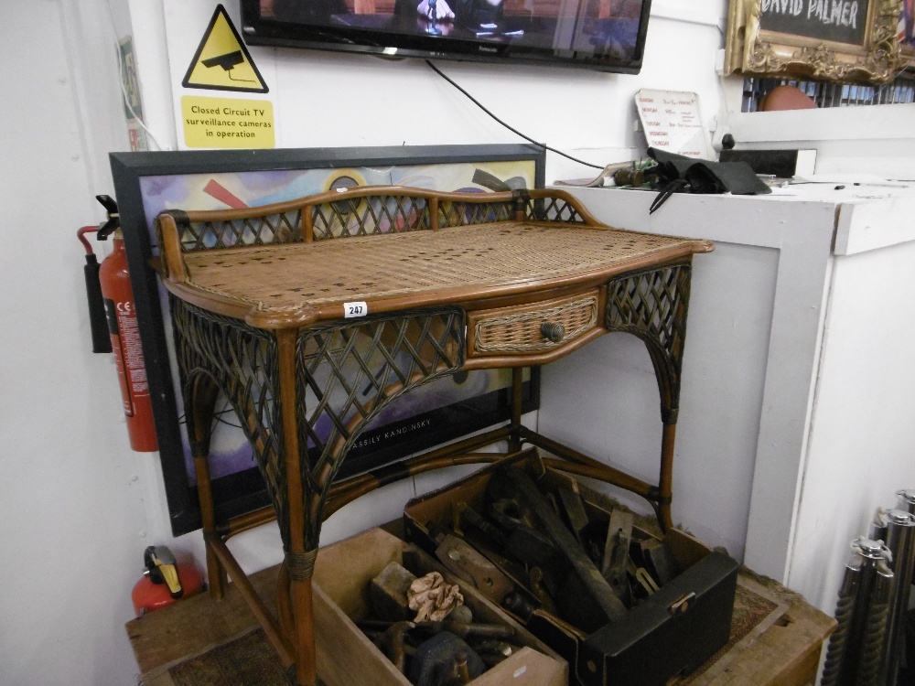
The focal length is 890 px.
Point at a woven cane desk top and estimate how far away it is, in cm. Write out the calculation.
Position in the image: (416, 268)
Opposite edges: (167, 286), (709, 246)
Apparent size = sqrt((709 - 167)**2 + (286 - 246)**2) = 543 px
Real size ~ 97.9 cm
Depth = focal length * real size / apparent size = 890 * 97.9 / 543 = 160.5 cm
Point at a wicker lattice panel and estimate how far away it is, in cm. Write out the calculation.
Position in the image: (357, 219)
Opposite edges: (159, 241), (573, 208)
Apparent size = sqrt((573 - 159)**2 + (241 - 208)**2) = 415 px
Real size ~ 89.2 cm
Depth = focal length * real size / apparent size = 890 * 89.2 / 415 = 191.3 cm
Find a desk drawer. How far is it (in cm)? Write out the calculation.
Position in the image: (532, 325)
Opposite edges: (468, 341), (597, 311)
Apparent size = sqrt((597 - 468)**2 + (341 - 311)**2) = 132 px
Real size ~ 23.3 cm
Depth = focal length * real size / apparent size = 890 * 23.3 / 132 = 157.1 cm
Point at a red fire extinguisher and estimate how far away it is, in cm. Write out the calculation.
Position in the image: (125, 335)
Opposite edges: (103, 196), (144, 452)
Apparent size = sqrt((144 - 103)**2 + (452 - 196)**2) = 259 px
Real size ~ 51.1 cm
Depth = focal length * real size / apparent size = 890 * 51.1 / 259 = 175.6 cm
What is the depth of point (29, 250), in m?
1.856
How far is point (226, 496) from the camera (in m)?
1.904
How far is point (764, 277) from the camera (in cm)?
185.7
